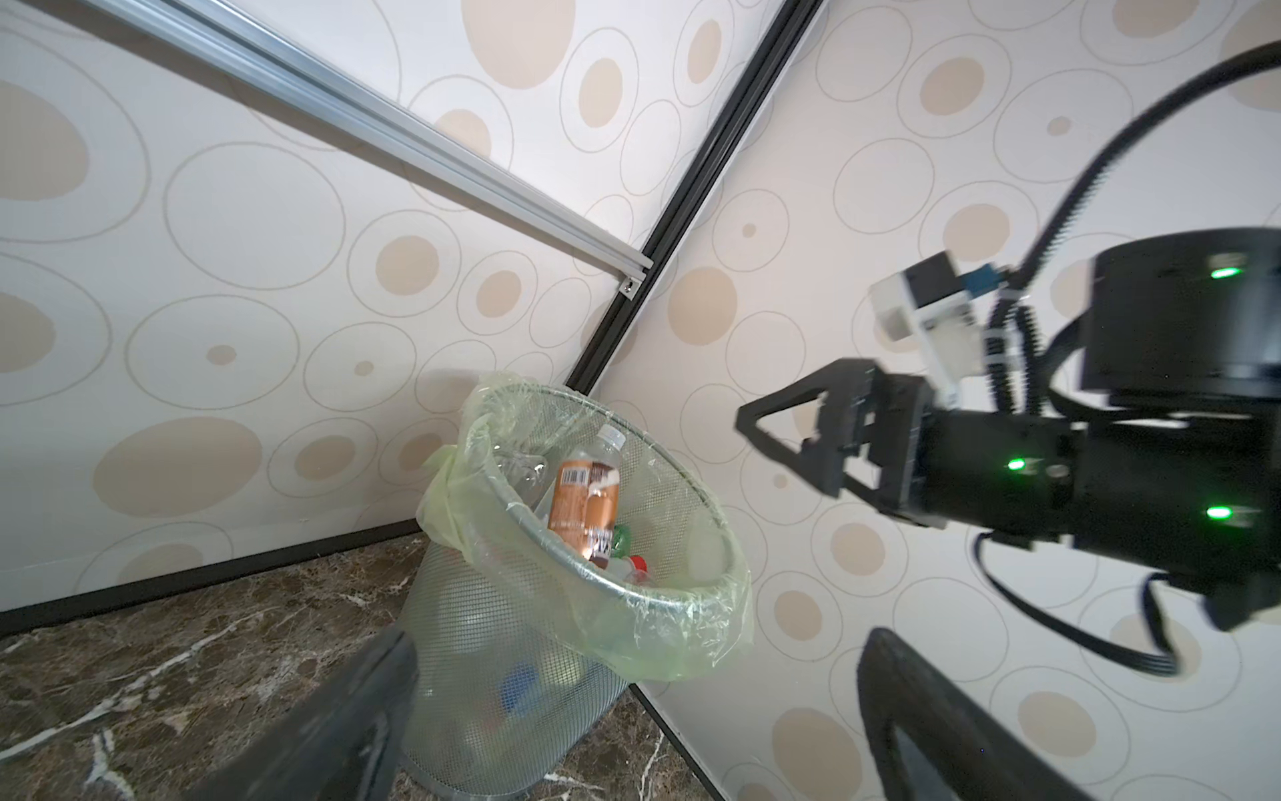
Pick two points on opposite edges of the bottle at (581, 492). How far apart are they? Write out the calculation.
Actual size ≈ 5.5 cm
Endpoints: (554, 489), (618, 498)
Size in the image = √((618 − 554)² + (498 − 489)²) = 65 px
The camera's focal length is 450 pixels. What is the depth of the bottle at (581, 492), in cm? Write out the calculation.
Distance from the camera = focal length × actual size ÷ size in the image = 450 × 5.5 ÷ 65 = 38.1 cm
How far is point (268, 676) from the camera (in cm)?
38.7
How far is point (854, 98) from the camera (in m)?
0.55
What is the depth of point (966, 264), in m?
0.49
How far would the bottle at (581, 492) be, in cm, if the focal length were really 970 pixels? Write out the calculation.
Distance from the camera = focal length × actual size ÷ size in the image = 970 × 5.5 ÷ 65 = 82.1 cm
